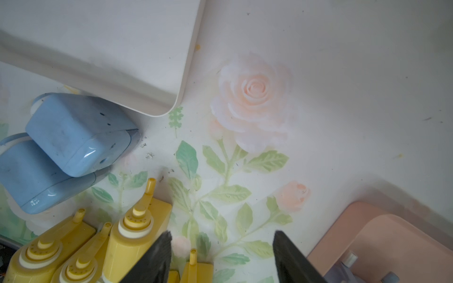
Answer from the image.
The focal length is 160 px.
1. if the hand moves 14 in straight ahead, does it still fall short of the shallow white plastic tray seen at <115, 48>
no
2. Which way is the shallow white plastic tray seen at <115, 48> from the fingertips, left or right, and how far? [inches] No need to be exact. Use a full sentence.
Taken left-right from the claw, the shallow white plastic tray seen at <115, 48> is located 5 in left.
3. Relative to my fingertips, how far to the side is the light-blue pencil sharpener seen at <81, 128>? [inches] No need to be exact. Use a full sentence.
The side-to-side move that centers the gripper on the light-blue pencil sharpener seen at <81, 128> is 6 in left.
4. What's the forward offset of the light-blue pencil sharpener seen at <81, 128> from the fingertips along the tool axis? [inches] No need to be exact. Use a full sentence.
Depth-wise, along the approach, the light-blue pencil sharpener seen at <81, 128> lies in front of the fingers by 3 in.
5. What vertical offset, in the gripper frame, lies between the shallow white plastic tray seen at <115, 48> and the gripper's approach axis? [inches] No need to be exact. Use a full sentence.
Viewed through the wrist-mounted camera, the shallow white plastic tray seen at <115, 48> is displaced vertically from the gripper's boresight by 4 in up.
